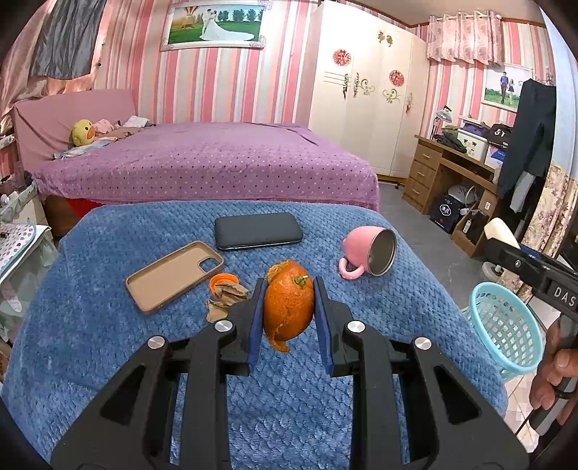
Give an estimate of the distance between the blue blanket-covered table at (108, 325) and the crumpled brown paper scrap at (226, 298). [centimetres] around 16.6 centimetres
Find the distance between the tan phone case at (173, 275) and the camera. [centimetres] around 28.9 centimetres
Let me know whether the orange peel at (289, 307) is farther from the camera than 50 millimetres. yes
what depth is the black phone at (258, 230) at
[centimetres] around 39.1 centimetres
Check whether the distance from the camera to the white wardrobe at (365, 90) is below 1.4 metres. no
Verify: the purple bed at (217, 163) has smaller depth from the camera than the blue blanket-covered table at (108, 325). no
